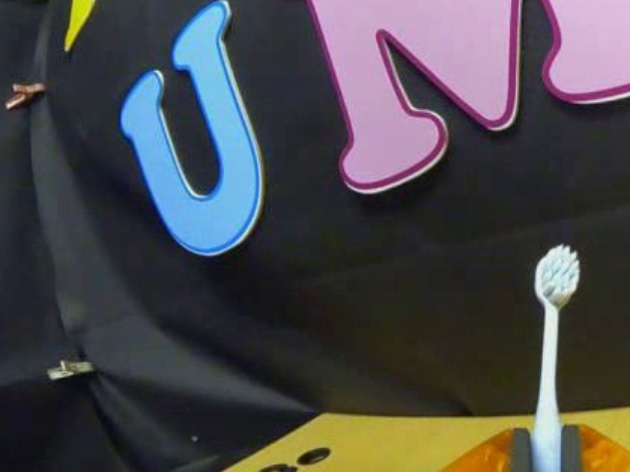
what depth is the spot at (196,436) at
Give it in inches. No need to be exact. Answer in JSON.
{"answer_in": 34}

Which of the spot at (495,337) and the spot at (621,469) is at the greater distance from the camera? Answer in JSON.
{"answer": "spot at (495,337)"}

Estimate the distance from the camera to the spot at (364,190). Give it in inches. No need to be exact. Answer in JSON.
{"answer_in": 18}

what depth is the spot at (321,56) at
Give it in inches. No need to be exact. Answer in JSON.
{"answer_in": 17}

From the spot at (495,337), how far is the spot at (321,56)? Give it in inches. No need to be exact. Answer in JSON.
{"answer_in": 14}

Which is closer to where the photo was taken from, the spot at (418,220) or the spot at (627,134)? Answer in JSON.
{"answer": "spot at (627,134)"}

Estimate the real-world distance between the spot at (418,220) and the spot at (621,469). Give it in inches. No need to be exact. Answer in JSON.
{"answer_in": 14}

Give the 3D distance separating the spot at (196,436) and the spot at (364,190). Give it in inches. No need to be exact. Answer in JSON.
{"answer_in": 28}

